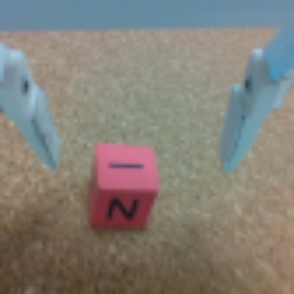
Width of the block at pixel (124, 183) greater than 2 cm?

Yes

